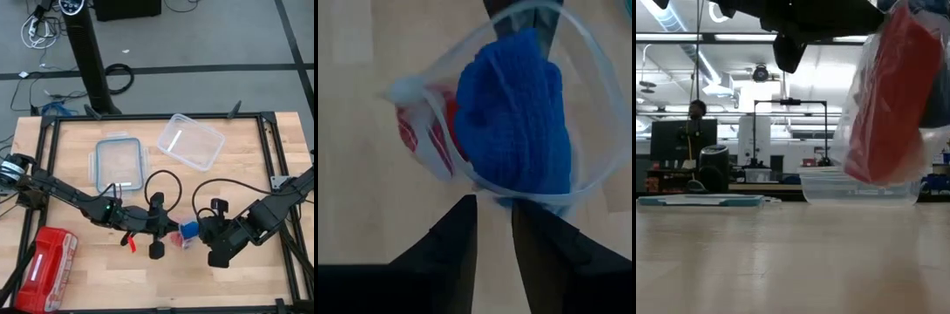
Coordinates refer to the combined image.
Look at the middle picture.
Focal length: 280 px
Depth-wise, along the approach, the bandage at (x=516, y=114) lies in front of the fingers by 0.5 centimeters.
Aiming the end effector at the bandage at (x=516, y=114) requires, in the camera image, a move up.
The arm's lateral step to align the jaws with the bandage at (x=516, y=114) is 0.7 centimeters to the right.
